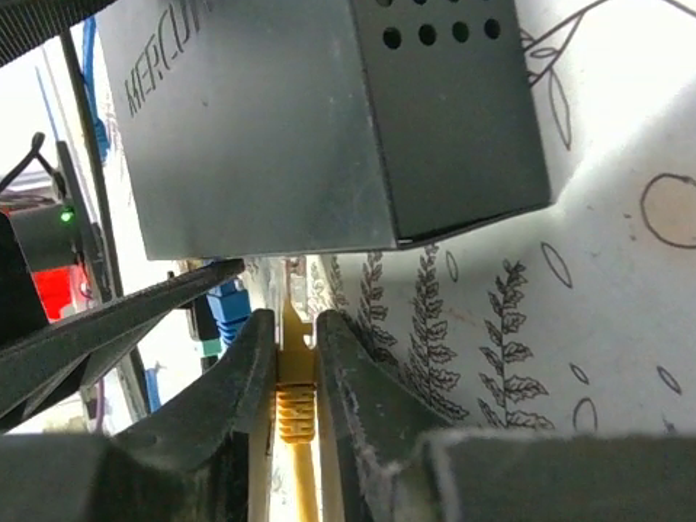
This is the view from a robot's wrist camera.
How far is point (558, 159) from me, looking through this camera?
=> I'd estimate 0.082 m.
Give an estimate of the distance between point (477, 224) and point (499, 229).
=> Close to 0.017 m.
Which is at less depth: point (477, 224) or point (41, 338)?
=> Point (477, 224) sits closer.
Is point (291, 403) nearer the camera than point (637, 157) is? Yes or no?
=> no
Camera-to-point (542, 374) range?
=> It's about 0.094 m away.
